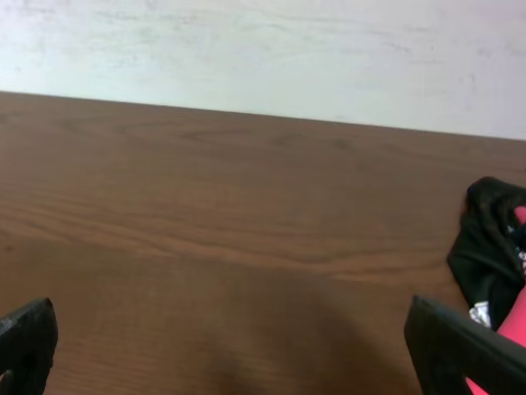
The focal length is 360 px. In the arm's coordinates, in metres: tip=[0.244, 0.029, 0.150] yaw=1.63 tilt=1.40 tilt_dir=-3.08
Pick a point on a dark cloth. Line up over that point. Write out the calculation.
Dark cloth: pixel (483, 257)
Going straight down, the gripper lands: below the image
Gap right in the image ≈ 0.244 m
Gap up in the image ≈ 0.188 m
Image right, in the arm's axes = (cos(yaw), sin(yaw)) = (cos(1.63), sin(1.63)) = (-0.059, 0.998)
Image up, in the arm's axes = (-sin(yaw), cos(yaw)) = (-0.998, -0.059)
Move = gap right · image right + gap up · image up = 0.244 · (-0.059, 0.998) + 0.188 · (-0.998, -0.059) = (-0.202, 0.232) m
Target = tip + move = (0.244, 0.029) + (-0.202, 0.232) = (0.042, 0.261) m
Distance to move = √((-0.202)² + 0.232²) = 0.308 m
Lined up before the move (within 0.02 m)? 0.308 ≥ 0.02, so no
